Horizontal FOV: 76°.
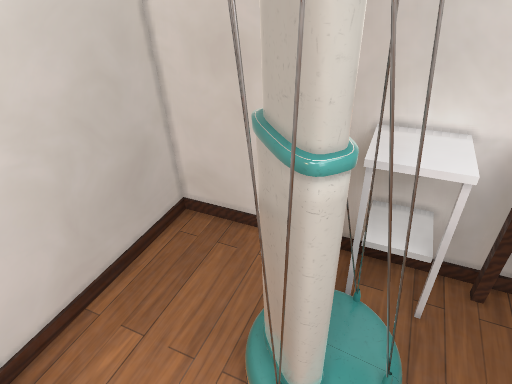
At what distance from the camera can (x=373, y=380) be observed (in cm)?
102.6

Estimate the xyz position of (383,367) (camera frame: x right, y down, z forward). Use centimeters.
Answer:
(41.4, 57.0, 105.7)

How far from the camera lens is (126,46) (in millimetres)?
1473

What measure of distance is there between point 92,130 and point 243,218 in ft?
3.113

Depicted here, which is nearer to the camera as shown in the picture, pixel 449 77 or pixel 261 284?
pixel 449 77

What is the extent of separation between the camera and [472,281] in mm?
1545

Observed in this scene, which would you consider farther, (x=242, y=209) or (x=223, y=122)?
(x=242, y=209)

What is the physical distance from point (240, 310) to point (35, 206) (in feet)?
3.092

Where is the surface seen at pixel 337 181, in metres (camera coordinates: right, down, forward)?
(0.141, -0.018, 0.562)

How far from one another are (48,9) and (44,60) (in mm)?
173

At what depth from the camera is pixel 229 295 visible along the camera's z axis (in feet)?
5.123

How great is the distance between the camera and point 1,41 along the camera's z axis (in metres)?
1.029

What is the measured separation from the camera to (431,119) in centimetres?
125.9

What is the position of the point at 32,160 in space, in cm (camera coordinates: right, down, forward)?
(-81.7, -11.5, 119.1)

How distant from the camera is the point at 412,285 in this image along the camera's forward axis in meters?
1.560

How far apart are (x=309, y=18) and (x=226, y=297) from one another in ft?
4.430

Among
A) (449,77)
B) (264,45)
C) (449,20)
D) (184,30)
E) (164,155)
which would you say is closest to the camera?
(264,45)

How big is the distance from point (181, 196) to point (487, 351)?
172.6cm

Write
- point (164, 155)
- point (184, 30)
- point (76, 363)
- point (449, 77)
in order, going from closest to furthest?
point (449, 77), point (76, 363), point (184, 30), point (164, 155)

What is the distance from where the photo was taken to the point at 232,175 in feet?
6.055

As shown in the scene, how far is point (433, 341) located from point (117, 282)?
1475 mm

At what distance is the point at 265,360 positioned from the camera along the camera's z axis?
1.093 meters

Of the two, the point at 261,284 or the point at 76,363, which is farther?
the point at 261,284
